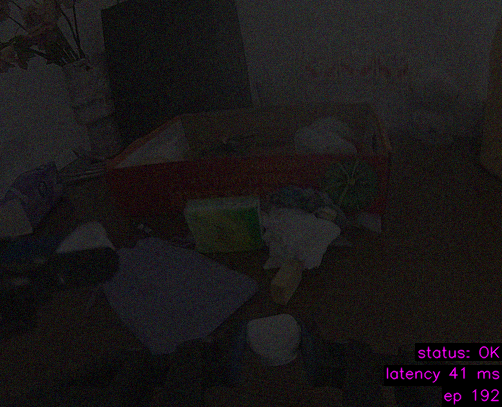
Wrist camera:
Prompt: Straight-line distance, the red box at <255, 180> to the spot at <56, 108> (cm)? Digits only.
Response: 74.8

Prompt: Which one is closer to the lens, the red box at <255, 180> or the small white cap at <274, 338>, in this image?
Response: small white cap

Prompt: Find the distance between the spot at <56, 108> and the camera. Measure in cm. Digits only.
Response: 76.1

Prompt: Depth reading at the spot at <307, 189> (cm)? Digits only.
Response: 31.6

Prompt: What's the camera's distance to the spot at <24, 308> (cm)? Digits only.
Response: 9.4

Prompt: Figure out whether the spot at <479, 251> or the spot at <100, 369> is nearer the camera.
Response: spot at <100, 369>

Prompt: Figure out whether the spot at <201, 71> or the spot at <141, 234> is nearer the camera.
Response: spot at <141, 234>

